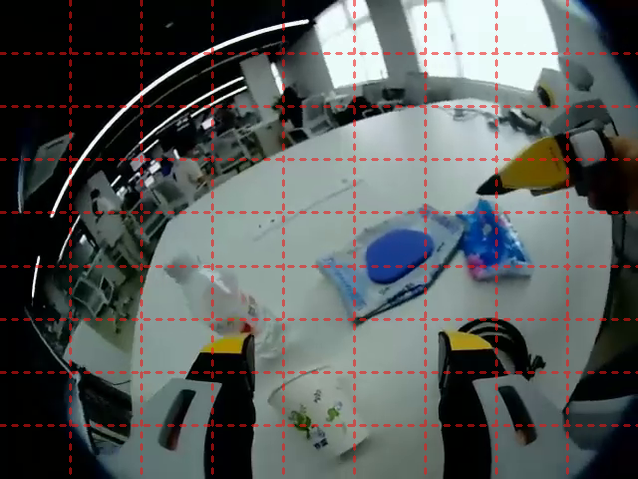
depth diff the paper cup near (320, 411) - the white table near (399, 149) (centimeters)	-44.4
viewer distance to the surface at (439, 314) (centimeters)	22.3
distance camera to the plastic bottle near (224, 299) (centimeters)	16.3
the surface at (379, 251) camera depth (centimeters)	30.0
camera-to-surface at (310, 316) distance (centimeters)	26.9
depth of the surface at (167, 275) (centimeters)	44.9
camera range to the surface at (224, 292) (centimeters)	16.4
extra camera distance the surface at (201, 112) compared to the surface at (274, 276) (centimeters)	319.9
